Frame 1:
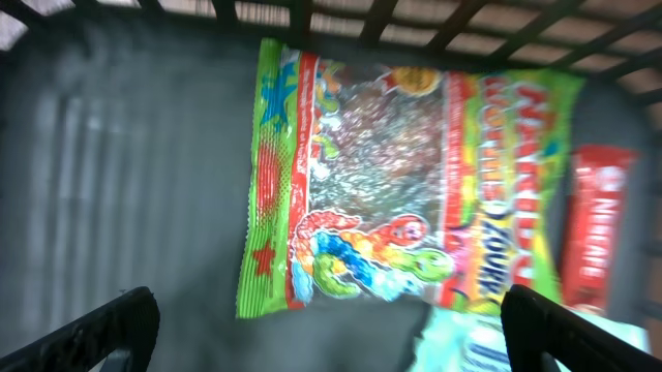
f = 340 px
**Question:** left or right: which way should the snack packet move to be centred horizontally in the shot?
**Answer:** Left.

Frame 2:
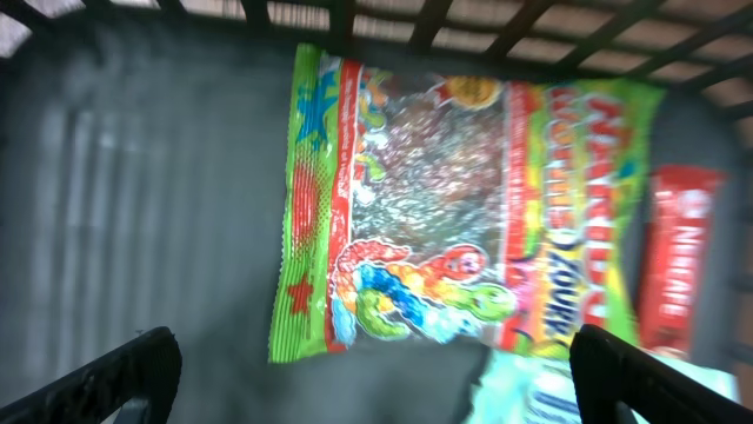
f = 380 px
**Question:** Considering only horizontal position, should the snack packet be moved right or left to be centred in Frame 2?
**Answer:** Left.

